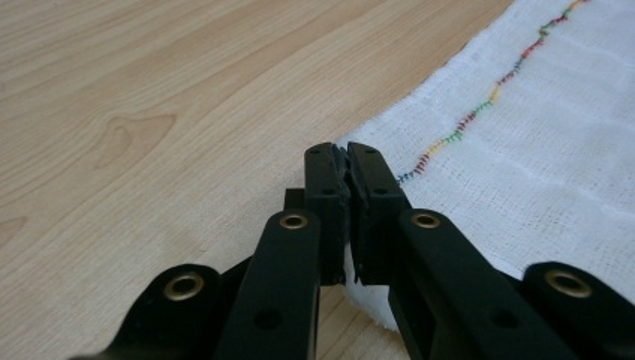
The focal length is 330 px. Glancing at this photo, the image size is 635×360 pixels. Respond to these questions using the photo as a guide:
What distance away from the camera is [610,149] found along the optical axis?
15.2cm

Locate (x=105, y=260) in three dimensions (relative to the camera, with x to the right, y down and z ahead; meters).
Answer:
(-0.075, 0.028, 0.115)

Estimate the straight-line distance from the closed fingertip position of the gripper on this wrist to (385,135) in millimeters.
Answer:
47

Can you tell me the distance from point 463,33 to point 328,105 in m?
0.097

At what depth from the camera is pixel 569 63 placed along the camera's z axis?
0.178m

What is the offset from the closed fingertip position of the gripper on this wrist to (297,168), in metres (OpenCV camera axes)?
(-0.018, -0.007, 0.025)

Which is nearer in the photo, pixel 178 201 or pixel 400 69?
pixel 178 201

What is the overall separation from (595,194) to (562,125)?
0.121 feet

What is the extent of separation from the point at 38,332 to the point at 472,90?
7.92 inches

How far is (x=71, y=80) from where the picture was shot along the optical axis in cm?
15.1

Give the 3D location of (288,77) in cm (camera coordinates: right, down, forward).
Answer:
(-1.5, -5.1, 16.0)

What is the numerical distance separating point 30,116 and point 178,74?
6.4 cm

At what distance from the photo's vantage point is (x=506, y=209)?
0.439 feet

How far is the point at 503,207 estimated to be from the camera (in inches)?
5.28

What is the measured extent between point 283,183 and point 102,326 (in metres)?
0.078

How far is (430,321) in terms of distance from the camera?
2.62 inches

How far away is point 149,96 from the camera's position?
14.9 centimetres

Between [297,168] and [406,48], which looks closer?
[297,168]

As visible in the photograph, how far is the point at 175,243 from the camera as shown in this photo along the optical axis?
0.119 metres

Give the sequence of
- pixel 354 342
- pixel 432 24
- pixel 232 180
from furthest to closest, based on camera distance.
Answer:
pixel 432 24 > pixel 232 180 > pixel 354 342

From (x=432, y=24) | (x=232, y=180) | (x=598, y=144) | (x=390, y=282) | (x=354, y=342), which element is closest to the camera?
(x=390, y=282)

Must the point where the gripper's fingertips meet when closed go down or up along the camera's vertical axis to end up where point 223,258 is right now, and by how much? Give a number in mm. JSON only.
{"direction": "down", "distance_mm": 26}

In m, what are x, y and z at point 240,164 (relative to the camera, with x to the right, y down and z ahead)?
(-0.032, -0.007, 0.136)

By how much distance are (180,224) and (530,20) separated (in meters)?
0.224

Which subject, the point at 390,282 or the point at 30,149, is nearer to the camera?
the point at 390,282

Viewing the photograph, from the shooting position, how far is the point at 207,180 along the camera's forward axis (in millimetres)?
132

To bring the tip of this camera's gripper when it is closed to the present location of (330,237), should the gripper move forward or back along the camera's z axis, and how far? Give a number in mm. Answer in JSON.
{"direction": "back", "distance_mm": 26}
